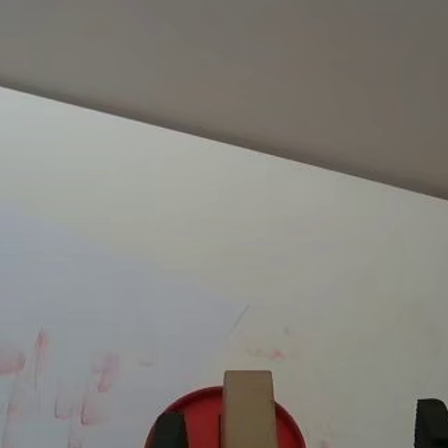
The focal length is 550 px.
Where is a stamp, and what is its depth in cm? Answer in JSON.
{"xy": [248, 443], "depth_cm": 18.9}
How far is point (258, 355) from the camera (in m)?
0.277
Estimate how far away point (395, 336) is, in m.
0.302
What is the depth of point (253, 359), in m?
0.274
